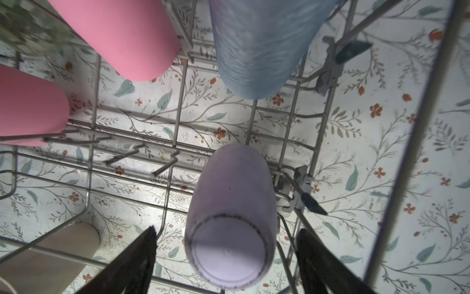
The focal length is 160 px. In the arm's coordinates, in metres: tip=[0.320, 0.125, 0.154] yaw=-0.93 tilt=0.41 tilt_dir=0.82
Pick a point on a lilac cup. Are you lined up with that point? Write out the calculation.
Lilac cup: at (229, 203)
Where the gripper would land: (224, 237)
Gap right in the picture ≈ 0.003 m
Gap up in the picture ≈ 0.019 m
Picture right, in the arm's axes = (cos(yaw), sin(yaw)) = (cos(-0.93), sin(-0.93)) = (0.598, -0.802)
Picture up, in the arm's axes = (-sin(yaw), cos(yaw)) = (0.802, 0.598)
Move = gap right × picture right + gap up × picture up = 0.003 × (0.598, -0.802) + 0.019 × (0.802, 0.598) = (0.017, 0.009) m
New position = tip + move = (0.320, 0.125) + (0.017, 0.009) = (0.337, 0.134) m
Distance to move = √(0.017² + 0.009²) = 0.019 m
Lined up (within 0.02 m)? 0.019 < 0.02, so yes
